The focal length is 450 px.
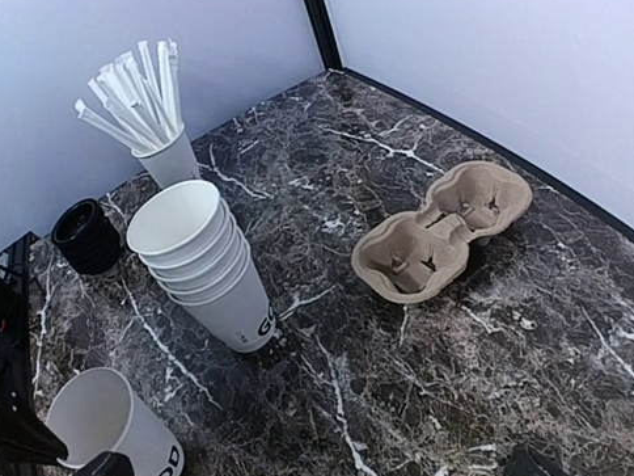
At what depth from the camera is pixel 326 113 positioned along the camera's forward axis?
754 millimetres

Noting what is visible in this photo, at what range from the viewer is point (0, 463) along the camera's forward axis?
184 mm

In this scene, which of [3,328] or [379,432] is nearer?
[379,432]

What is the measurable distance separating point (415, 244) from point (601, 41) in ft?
0.983

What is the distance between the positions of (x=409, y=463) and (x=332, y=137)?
503mm

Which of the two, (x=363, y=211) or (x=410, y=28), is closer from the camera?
(x=363, y=211)

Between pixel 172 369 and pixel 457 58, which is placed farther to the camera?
pixel 457 58

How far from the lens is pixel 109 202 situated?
2.494ft

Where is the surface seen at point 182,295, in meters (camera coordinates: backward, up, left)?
(-0.367, -0.048, 0.114)

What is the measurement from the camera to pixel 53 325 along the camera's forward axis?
1.879 ft

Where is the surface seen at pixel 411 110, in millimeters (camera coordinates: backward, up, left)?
(-694, 205, -152)

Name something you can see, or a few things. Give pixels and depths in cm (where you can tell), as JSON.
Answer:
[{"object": "small white lettered paper cup", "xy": [119, 432]}, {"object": "moulded pulp cup carrier", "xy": [439, 228], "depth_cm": 45.1}]

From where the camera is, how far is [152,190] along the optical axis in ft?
2.433

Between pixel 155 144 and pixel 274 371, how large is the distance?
0.363 meters

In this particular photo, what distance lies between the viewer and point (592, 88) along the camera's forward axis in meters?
0.407

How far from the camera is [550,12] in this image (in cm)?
40.2

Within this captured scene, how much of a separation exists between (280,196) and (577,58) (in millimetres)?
422

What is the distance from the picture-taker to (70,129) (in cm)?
73.8
